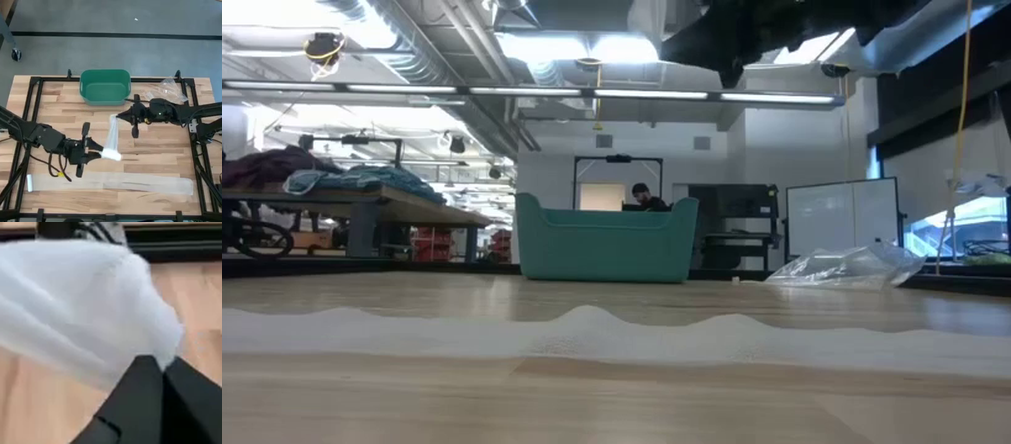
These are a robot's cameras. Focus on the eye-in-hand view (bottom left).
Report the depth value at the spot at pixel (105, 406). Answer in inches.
approx. 3.1 in
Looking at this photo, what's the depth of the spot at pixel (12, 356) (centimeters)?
approx. 46.8 cm
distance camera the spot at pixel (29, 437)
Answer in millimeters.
approx. 394 mm
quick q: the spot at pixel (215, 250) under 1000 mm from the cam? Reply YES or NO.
YES
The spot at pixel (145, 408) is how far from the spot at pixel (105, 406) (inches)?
approx. 0.3 in
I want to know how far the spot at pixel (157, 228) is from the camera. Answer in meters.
approx. 0.644 m
